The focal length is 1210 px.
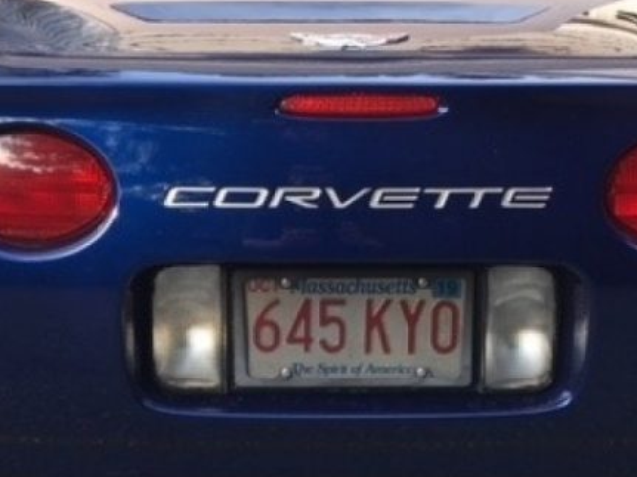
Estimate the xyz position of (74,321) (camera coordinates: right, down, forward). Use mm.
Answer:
(-355, 121, 1756)

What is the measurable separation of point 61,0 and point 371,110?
0.96 meters

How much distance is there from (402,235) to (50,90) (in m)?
0.54

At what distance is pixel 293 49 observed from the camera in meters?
1.86

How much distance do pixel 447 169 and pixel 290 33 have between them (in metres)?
0.42

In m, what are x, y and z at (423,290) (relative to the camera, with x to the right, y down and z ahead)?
(0.16, 0.08, 1.81)

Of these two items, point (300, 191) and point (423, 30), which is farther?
point (423, 30)

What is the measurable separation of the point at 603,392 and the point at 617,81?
461 millimetres

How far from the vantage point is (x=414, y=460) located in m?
1.87

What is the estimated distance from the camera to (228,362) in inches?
72.2

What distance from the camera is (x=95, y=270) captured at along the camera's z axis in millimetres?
1733

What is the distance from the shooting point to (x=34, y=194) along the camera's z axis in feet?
5.75

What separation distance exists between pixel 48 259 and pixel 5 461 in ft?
1.18

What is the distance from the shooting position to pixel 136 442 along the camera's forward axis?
1.84 metres

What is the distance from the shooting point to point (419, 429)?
184cm

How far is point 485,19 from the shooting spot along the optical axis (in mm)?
2174

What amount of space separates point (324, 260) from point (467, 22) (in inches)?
24.4

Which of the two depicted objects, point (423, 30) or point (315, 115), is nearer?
point (315, 115)

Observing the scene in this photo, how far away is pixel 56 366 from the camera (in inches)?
70.2

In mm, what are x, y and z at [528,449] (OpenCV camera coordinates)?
(326, 328, 1856)
